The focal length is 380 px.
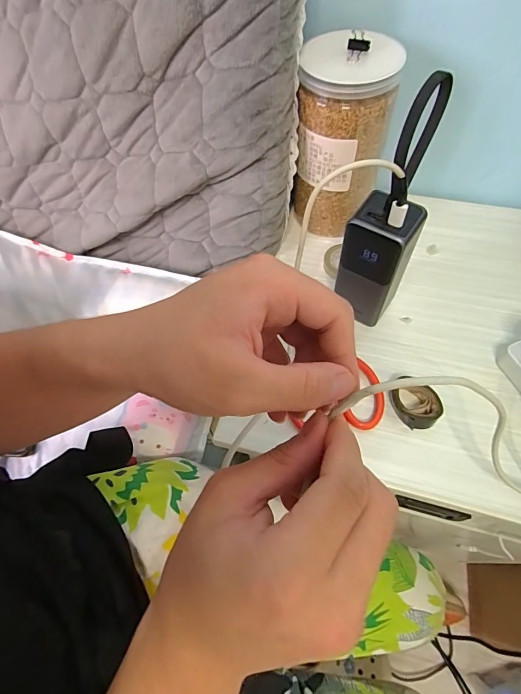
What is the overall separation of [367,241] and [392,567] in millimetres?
342

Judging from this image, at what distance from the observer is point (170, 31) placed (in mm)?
317

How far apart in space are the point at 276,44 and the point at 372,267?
201 millimetres

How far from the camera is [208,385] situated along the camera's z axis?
0.153 m

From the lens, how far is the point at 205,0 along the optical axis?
0.302 metres

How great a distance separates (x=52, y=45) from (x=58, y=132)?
3.23 inches

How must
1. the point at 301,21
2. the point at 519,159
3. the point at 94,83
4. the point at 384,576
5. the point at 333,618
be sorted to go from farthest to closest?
the point at 519,159
the point at 384,576
the point at 94,83
the point at 301,21
the point at 333,618

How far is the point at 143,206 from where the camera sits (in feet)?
1.434

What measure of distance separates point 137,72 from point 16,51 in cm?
13.4

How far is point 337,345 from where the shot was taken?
18.3cm

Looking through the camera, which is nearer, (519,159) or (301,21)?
(301,21)

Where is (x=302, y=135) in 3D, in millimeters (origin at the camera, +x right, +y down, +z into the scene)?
(44, -219, 397)

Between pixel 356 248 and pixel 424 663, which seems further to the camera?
pixel 424 663

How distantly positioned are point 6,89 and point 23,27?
0.075 m

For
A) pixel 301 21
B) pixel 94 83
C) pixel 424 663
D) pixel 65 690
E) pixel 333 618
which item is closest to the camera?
pixel 333 618

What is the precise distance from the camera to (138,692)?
157 mm

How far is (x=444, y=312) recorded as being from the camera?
0.428 meters

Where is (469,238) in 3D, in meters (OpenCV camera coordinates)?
(0.262, -0.136, 0.480)

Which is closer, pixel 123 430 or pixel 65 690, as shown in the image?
pixel 65 690

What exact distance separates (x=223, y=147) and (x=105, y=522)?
0.375 m

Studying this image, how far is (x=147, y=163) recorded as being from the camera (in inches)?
16.54

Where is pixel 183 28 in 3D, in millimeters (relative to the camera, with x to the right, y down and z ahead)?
(-63, -263, 317)

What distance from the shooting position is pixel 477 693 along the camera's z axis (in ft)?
2.381
